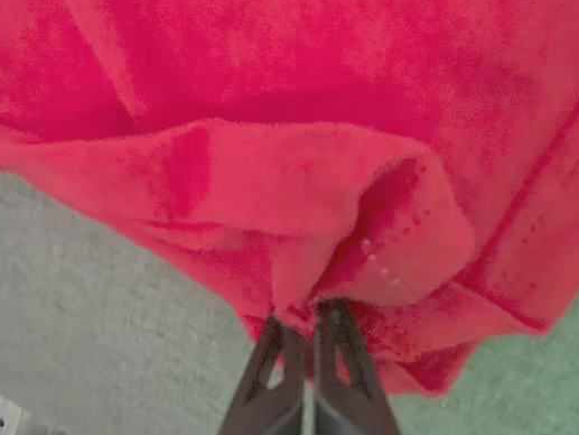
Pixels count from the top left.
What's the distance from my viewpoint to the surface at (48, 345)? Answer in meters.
0.160 meters.

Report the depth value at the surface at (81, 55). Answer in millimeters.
128 millimeters.

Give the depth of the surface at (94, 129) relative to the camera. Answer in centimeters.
12.9 centimeters.

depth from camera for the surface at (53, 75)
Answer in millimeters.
132 millimeters.

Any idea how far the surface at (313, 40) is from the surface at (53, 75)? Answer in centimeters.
6.3 centimeters.

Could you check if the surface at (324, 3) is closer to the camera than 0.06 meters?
No.

